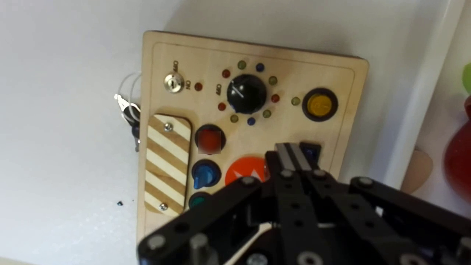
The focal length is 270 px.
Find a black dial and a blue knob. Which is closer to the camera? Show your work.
Black dial: at (246, 94), depth ≈ 17.4 cm
Blue knob: at (206, 174), depth ≈ 20.0 cm
Depths: 17.4 < 20.0
Answer: black dial
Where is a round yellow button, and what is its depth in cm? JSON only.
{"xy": [319, 105], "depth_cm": 17.8}
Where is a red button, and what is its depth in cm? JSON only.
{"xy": [209, 140], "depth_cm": 19.4}
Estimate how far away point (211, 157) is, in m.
0.202
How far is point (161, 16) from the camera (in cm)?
20.3
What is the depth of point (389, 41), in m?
0.189
